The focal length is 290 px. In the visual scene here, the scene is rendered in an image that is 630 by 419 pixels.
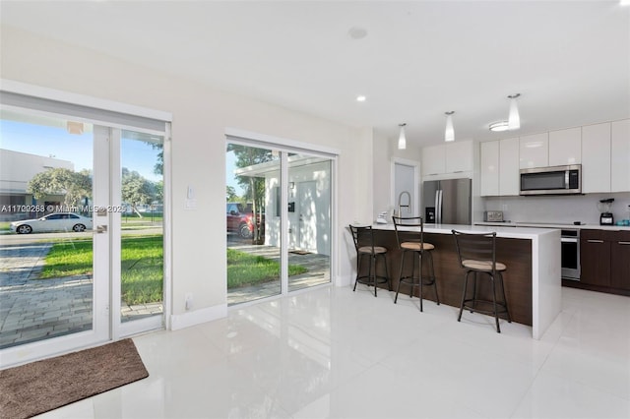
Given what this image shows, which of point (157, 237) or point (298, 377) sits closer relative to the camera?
point (298, 377)

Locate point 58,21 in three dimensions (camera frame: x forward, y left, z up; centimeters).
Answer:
(209, 186, 137)

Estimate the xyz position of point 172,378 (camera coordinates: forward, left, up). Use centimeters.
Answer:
(208, 103, -122)

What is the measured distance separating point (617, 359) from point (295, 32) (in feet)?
11.9

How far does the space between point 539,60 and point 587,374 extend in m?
2.58

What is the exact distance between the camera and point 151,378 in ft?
6.81

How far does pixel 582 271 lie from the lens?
4.33 m

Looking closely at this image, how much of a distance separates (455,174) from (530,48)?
3.36 metres

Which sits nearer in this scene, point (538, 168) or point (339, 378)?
point (339, 378)

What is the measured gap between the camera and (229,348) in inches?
99.1

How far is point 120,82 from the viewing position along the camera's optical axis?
2.61 meters

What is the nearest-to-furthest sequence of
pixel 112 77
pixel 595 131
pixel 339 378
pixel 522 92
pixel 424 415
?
1. pixel 424 415
2. pixel 339 378
3. pixel 112 77
4. pixel 522 92
5. pixel 595 131

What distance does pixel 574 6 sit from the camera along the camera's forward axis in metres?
1.91

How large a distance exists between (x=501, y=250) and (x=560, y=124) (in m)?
2.79

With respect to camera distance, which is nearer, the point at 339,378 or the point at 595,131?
the point at 339,378

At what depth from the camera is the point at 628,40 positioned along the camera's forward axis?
7.43 ft

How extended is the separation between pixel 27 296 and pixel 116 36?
2.24 m

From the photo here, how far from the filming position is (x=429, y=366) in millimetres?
2225

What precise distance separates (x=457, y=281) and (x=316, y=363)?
2159 millimetres

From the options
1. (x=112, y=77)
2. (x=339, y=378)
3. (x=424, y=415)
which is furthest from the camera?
(x=112, y=77)

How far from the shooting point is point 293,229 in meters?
4.23

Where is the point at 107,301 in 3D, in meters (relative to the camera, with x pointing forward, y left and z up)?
(2.66, 1.92, -0.85)

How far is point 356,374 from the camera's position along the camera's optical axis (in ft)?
6.97
